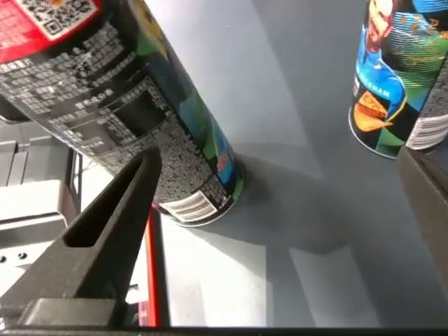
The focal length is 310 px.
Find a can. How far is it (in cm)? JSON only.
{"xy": [75, 56], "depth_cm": 9.3}
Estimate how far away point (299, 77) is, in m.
0.258
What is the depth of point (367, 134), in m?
0.203
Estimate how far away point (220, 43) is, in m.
0.297
